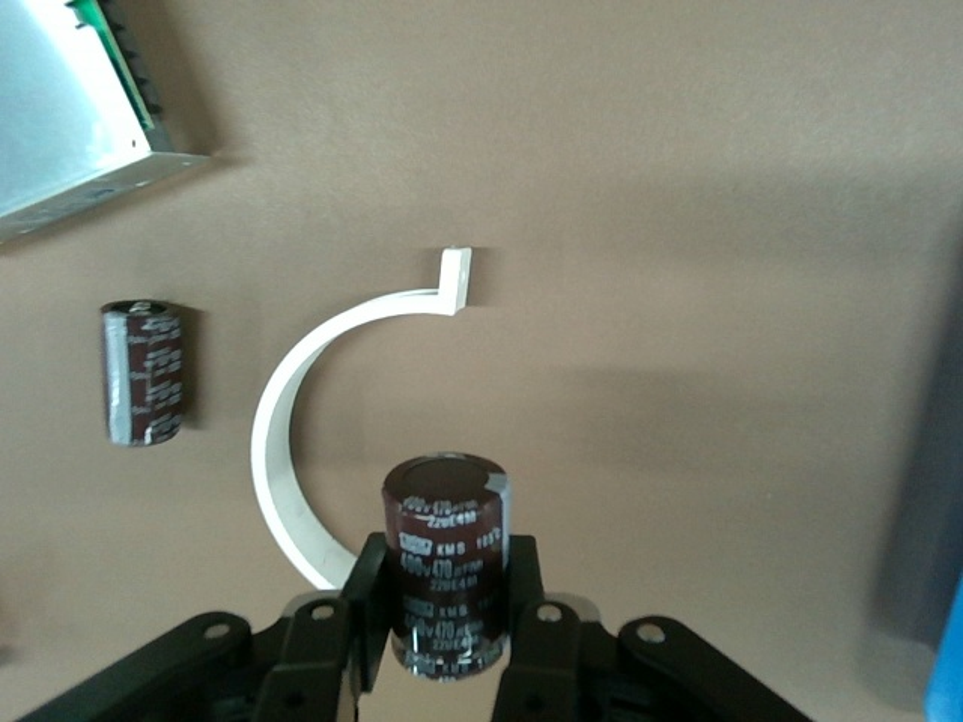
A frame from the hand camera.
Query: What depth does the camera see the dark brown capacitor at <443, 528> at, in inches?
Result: approximately 5.0 in
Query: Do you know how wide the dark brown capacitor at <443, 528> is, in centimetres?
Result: approximately 2.7 cm
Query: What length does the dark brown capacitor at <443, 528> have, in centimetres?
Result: approximately 5.2 cm
